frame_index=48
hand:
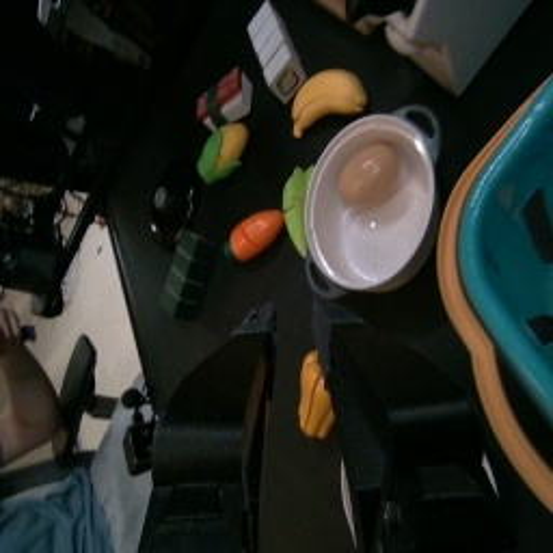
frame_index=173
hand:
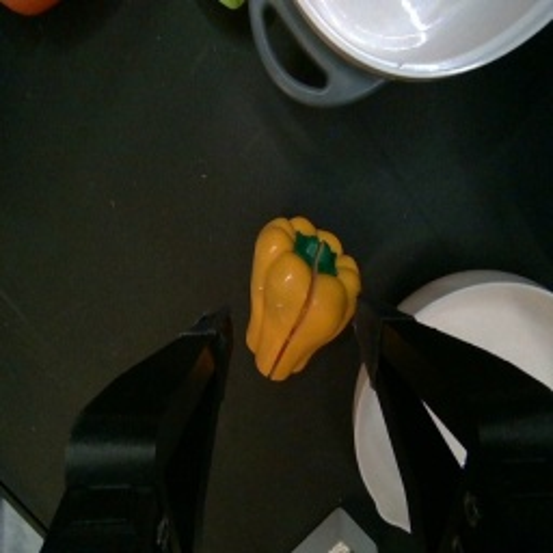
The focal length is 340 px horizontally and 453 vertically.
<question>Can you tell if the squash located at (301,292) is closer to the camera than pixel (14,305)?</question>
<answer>Yes.</answer>
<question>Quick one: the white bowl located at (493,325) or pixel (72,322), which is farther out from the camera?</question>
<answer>pixel (72,322)</answer>
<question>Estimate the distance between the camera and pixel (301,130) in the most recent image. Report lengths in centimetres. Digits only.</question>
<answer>17.3</answer>
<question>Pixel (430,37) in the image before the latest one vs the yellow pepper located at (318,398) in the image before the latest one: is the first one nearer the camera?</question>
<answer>Yes.</answer>
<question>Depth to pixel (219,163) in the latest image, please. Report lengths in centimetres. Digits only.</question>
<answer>18.0</answer>
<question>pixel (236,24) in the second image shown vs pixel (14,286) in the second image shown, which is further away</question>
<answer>pixel (14,286) in the second image shown</answer>
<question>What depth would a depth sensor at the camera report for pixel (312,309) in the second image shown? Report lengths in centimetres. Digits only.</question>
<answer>16.0</answer>
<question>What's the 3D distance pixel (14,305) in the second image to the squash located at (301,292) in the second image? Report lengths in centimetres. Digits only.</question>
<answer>18.9</answer>
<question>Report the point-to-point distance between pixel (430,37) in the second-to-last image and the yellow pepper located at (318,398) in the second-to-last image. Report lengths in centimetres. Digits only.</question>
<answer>24.6</answer>
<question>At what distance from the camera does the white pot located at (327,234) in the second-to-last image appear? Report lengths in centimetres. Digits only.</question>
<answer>34.2</answer>
